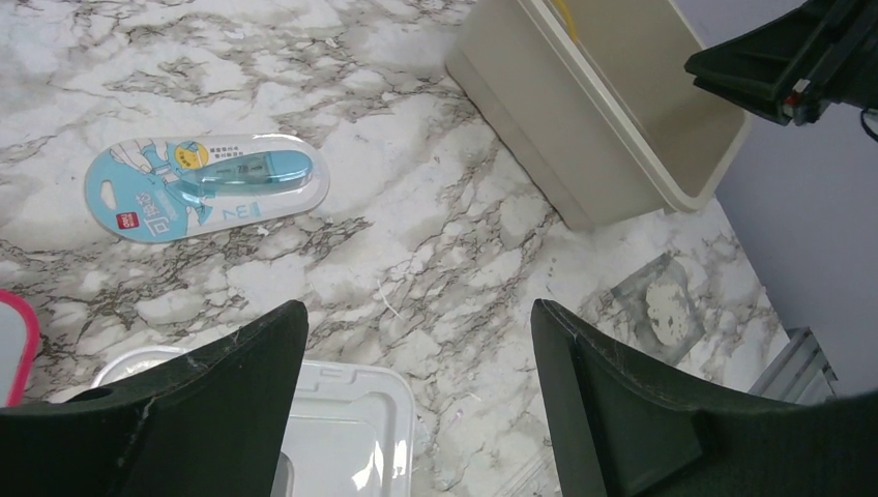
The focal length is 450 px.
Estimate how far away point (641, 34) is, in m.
0.505
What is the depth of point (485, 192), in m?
0.469
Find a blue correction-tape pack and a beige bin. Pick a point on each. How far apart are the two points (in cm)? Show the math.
Blue correction-tape pack: pixel (175, 188), depth ~ 32.8 cm
Beige bin: pixel (623, 140), depth ~ 37.6 cm
Offset across the image ~ 35.3 cm
Depth offset = 37.6 - 32.8 = 4.8 cm
Distance = sqrt(offset across the image**2 + depth offset**2) = sqrt(35.3**2 + 4.8**2) = 35.6 cm
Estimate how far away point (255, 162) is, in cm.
34.4
